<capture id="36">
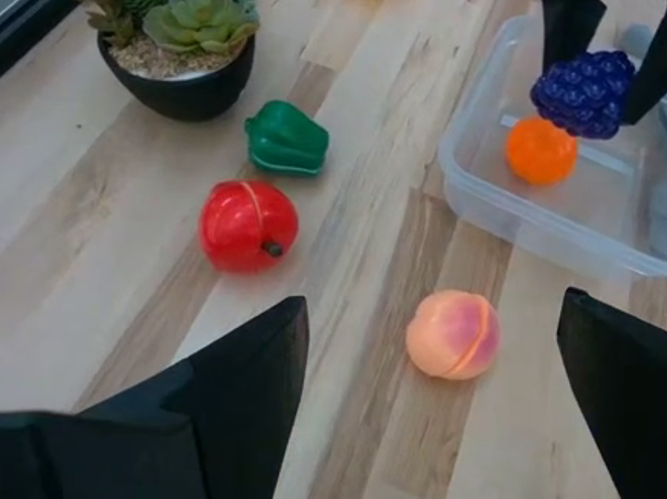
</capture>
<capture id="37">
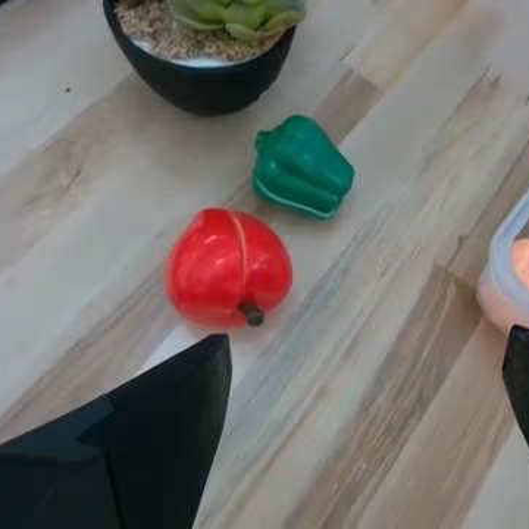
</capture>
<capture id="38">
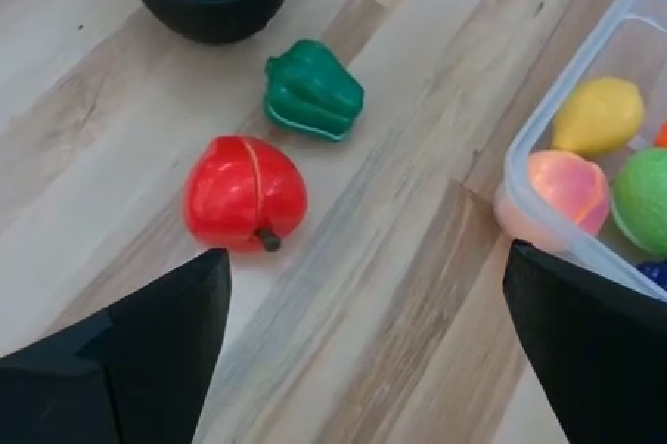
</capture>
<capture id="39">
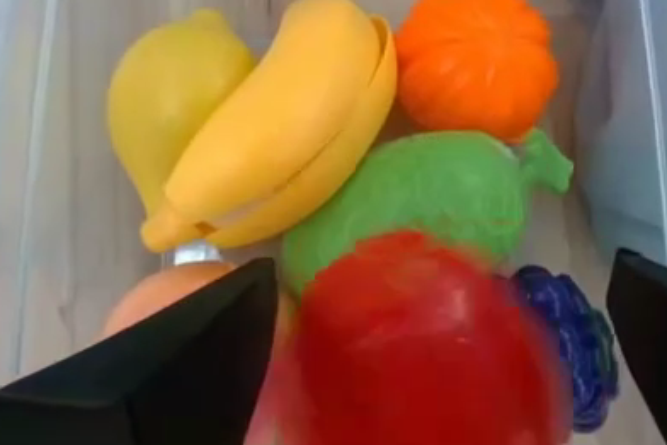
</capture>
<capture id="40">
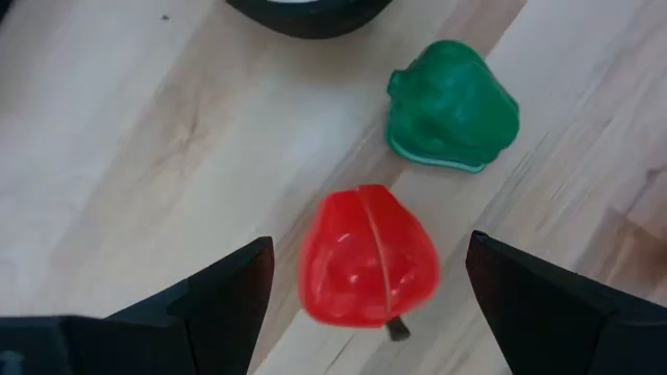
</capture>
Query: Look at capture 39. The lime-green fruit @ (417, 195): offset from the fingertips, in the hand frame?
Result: 3 millimeters left, 6 millimeters up and 31 millimeters forward
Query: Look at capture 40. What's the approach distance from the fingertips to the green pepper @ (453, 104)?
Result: ~33 millimeters
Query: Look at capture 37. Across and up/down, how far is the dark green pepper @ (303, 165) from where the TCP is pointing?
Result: 20 millimeters left and 22 millimeters up
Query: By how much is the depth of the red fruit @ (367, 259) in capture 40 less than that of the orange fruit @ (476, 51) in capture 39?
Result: 32 millimeters
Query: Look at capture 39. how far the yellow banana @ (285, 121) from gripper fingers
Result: ~48 millimeters
